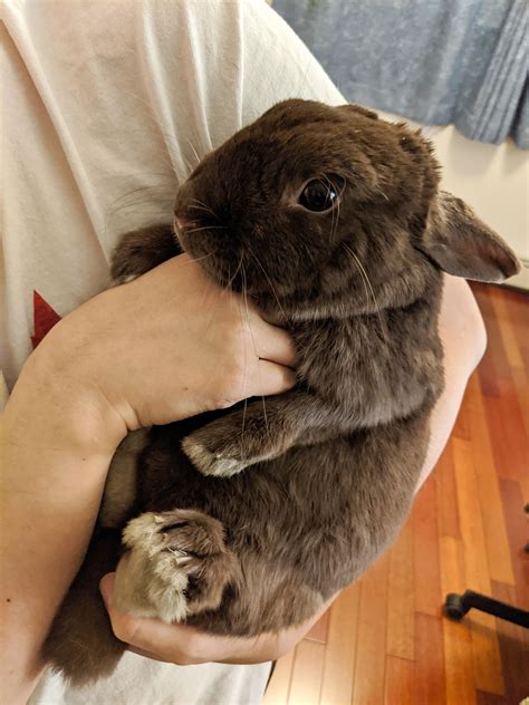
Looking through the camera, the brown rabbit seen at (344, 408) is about 379 millimetres away.
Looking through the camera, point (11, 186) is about 387 millimetres away.
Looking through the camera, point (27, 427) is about 369 millimetres away.
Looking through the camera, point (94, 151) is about 397 millimetres away.
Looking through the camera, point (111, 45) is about 381 millimetres away.
